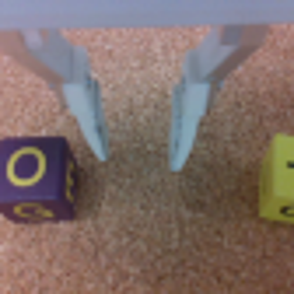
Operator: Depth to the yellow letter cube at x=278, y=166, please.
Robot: The distance between the lens and the yellow letter cube at x=278, y=166 is 18.0 cm.
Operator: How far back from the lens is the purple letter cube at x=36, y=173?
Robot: Relative to the camera, the purple letter cube at x=36, y=173 sits at a depth of 18.2 cm.
